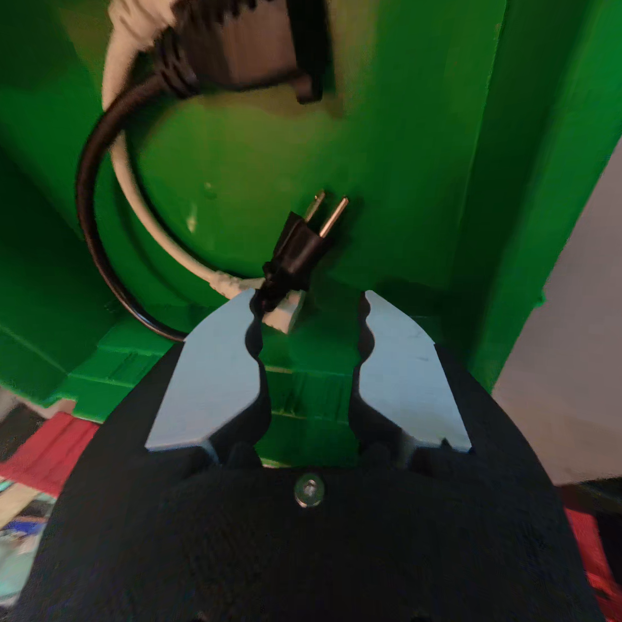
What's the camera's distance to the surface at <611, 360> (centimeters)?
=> approx. 15.9 centimeters
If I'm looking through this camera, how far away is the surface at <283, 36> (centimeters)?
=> approx. 7.5 centimeters
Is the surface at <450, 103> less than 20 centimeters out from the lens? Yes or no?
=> yes
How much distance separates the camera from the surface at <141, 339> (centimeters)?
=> approx. 21.0 centimeters
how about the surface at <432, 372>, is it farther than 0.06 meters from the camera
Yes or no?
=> yes
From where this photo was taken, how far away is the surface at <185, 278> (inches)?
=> approx. 8.1 inches
